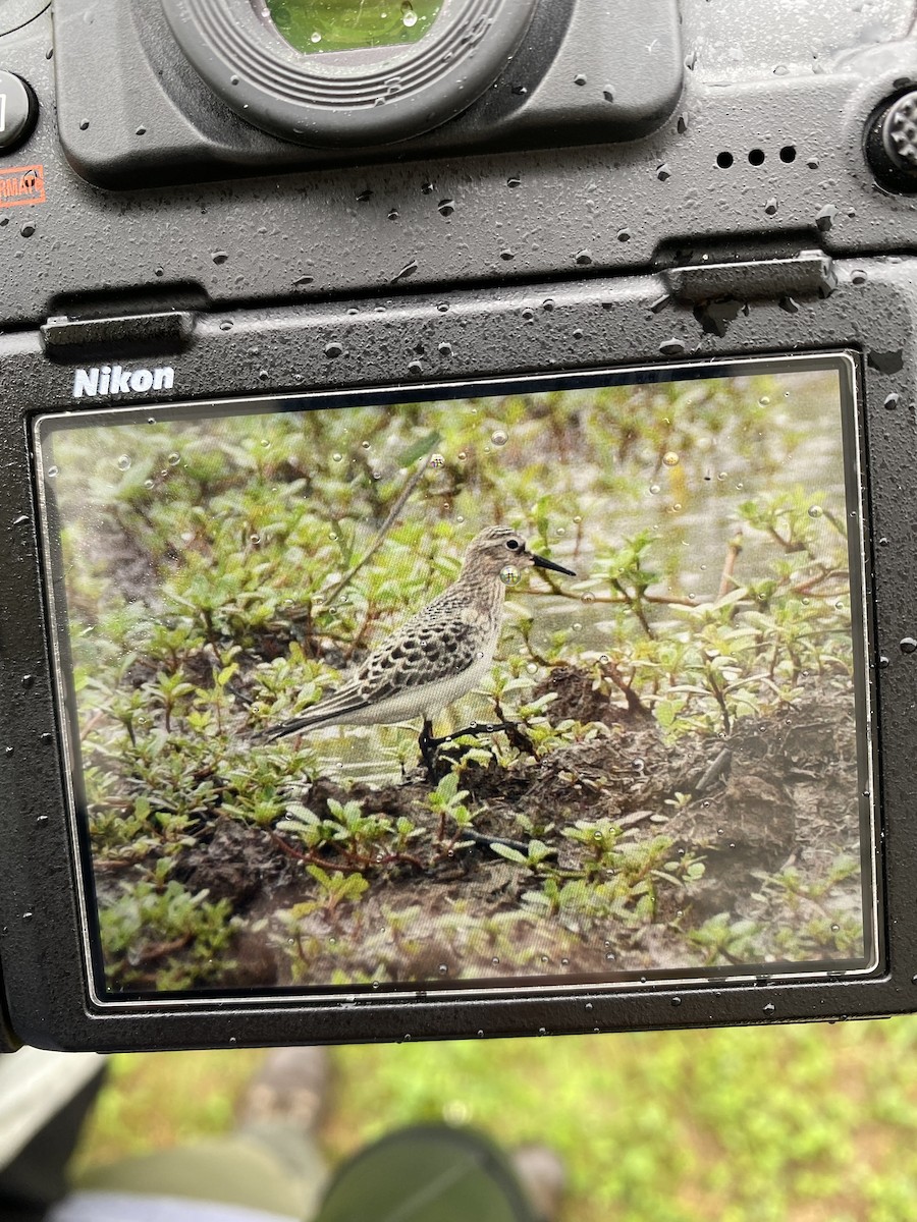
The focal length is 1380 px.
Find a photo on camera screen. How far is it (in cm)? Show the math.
Location: (470, 684)
Opposite edges: (60, 697), (861, 672)
Size in the image = √((861 - 60)² + (697 - 672)²) = 801 px
Physical size ≈ 6.5 cm
Depth = focal length · physical size / size in the image = 1380 · 6.5 / 801 = 11.2 cm
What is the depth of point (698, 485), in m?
0.109
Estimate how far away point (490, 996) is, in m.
0.115
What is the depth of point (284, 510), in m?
0.111
